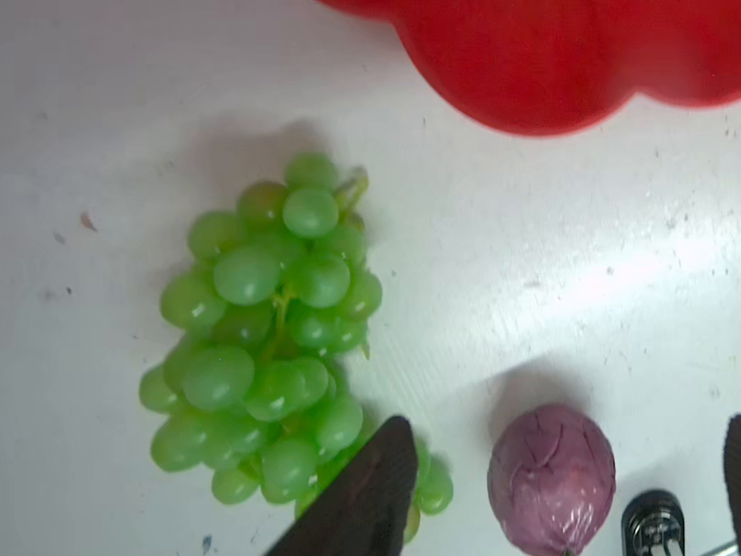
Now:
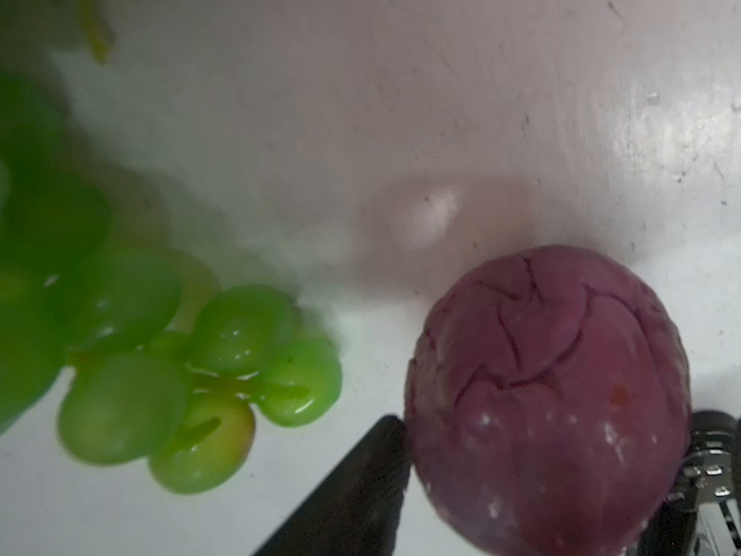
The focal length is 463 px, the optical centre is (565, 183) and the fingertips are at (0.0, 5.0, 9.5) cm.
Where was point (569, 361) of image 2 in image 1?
[555, 458]
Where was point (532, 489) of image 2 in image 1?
[543, 512]
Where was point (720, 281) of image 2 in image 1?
[639, 409]
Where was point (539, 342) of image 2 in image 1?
[542, 451]
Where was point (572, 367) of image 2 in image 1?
[557, 461]
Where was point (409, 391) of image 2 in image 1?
[489, 482]
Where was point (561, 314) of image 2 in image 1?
[551, 437]
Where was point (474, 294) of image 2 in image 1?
[514, 432]
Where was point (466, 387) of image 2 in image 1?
[515, 475]
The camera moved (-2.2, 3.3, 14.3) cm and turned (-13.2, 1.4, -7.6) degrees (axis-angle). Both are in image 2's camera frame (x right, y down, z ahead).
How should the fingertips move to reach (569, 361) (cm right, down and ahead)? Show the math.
Same point in image 1: (555, 458)
Lens distortion: small, but non-square pixels can throw off triangulation
Estimated depth ≈ 8.1 cm
Right of the camera ≈ 0.1 cm
Down from the camera ≈ 2.9 cm
Offset = (right, down, depth) − fingertips = (0.1, 2.9, 8.1) − (0.0, 5.0, 9.5) = (0.1, -2.1, -1.4) cm
Would the fingertips close on that exact spot? no
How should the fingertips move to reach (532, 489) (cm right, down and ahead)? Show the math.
Same point in image 1: (543, 512)
Lens distortion: small, but non-square pixels can throw off triangulation
Estimated depth ≈ 7.6 cm
Right of the camera ≈ -0.5 cm
Down from the camera ≈ 4.7 cm
Offset = (right, down, depth) − fingertips = (-0.5, 4.7, 7.6) − (0.0, 5.0, 9.5) = (-0.5, -0.3, -1.9) cm
Would the fingertips close on that exact spot? maybe
